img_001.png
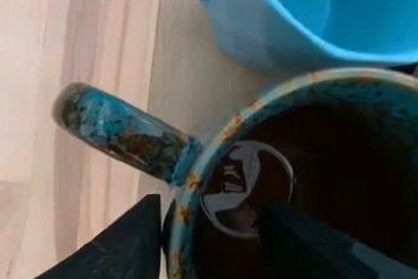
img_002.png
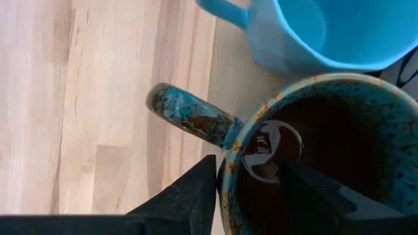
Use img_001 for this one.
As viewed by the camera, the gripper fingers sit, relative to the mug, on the left.
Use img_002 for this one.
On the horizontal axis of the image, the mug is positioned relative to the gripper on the right.
